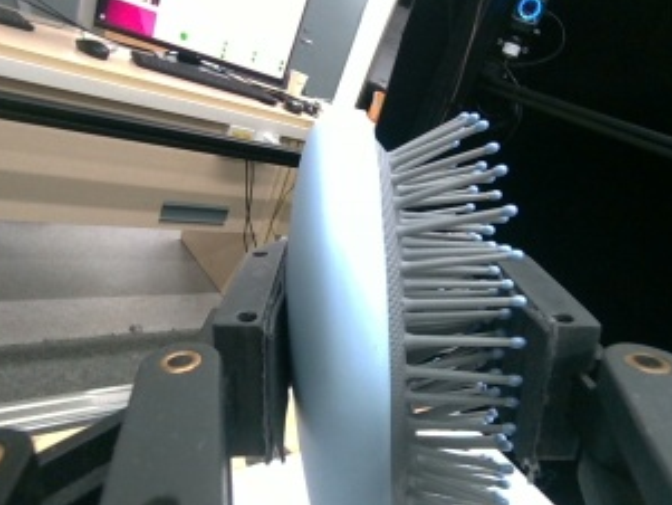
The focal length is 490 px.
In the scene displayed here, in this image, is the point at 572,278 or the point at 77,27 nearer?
the point at 572,278

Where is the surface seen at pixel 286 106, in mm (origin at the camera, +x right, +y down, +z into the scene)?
(-160, -475, 1572)

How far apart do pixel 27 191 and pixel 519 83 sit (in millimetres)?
1304

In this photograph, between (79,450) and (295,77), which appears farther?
(295,77)

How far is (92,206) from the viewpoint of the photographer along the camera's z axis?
1.294 m

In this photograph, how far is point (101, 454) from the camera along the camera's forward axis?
0.068 meters

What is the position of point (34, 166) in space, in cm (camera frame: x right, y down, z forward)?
(-72.6, -20.7, 115.5)

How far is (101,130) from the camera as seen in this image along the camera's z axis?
34.94 inches

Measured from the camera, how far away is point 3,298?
54.81 inches

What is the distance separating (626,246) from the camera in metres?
1.131

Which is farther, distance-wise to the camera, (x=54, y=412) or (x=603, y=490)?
(x=54, y=412)

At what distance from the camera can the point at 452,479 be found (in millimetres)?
84

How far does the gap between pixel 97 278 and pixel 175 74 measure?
74.4cm

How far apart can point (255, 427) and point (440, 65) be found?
4.506ft

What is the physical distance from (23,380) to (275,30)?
1.287 metres

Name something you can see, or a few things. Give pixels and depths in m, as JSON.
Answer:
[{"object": "bristles", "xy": [452, 320], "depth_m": 0.087}]

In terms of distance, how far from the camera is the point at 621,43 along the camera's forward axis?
3.692 ft

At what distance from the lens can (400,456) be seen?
0.078 meters
